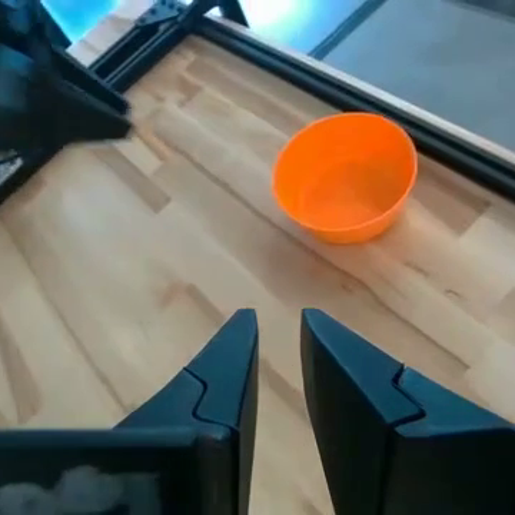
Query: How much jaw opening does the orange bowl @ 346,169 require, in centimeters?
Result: Around 11.3 cm.
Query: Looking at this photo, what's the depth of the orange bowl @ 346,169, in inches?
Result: Around 17.1 in.
